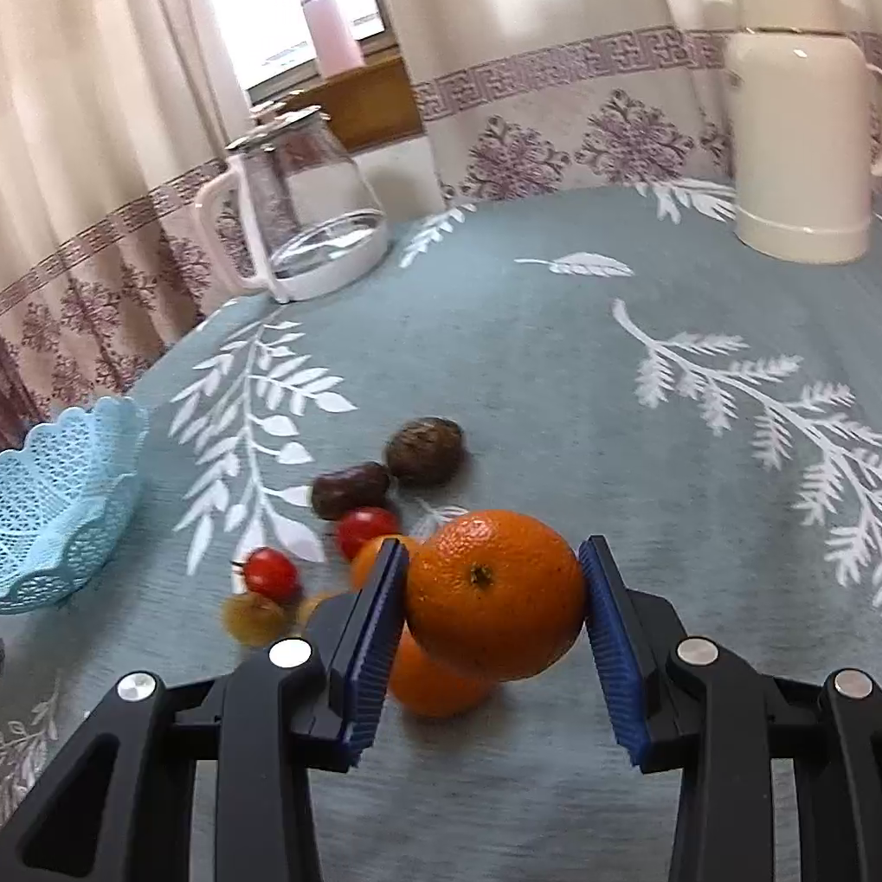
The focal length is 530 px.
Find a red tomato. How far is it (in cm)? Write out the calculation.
Position in the image: (357, 525)
Edge pixels: (337, 543), (391, 511)
Size in the image = sqrt((391 - 337)^2 + (543 - 511)^2) = 63 px
Physical size ≈ 2.9 cm
Distance from the camera = focal length * physical size / size in the image = 530 * 2.9 / 63 = 24.4 cm
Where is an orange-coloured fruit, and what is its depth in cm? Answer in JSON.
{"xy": [496, 588], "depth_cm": 10.2}
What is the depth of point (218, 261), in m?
0.48
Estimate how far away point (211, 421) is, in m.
0.38
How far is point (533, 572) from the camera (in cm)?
10.4
